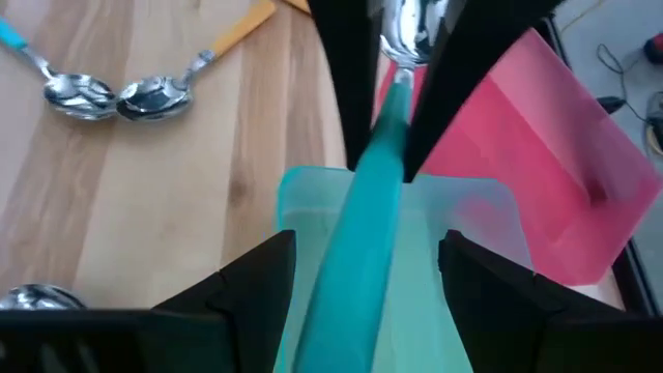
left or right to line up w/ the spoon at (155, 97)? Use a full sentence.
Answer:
Compared with the jaws, the spoon at (155, 97) is off to the left.
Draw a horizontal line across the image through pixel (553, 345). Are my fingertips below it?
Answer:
No.
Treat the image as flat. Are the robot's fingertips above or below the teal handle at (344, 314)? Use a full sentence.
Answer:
In the image, the robot's fingertips are above the teal handle at (344, 314).
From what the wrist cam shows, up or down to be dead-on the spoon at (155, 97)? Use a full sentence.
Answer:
In this camera frame, the fingers aim at the spoon at (155, 97) once they move up.
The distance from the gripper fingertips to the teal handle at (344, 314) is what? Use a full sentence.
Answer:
The teal handle at (344, 314) sits 36 millimetres from the gripper's fingertips.
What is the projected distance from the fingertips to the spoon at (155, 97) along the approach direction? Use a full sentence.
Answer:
Along the gripper's pointing direction, the spoon at (155, 97) lies ahead of the fingertips by 166 millimetres.
